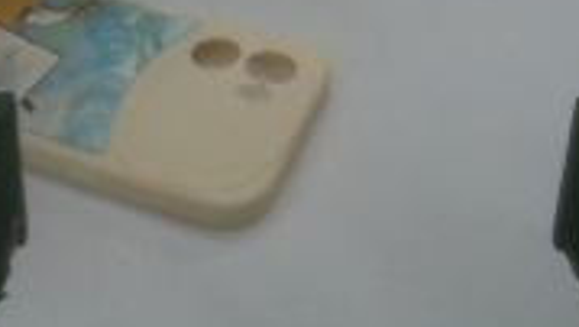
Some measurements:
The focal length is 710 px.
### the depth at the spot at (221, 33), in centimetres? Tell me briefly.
The spot at (221, 33) is at a depth of 25.9 cm.

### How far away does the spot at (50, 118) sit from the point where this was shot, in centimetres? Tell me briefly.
Seen from the camera, the spot at (50, 118) lies at a depth of 23.8 cm.

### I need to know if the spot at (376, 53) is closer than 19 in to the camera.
yep

